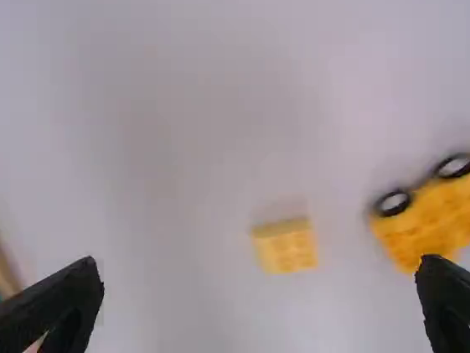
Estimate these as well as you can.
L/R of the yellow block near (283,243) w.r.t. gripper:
right
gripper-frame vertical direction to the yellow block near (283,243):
down
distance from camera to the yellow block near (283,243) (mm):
245
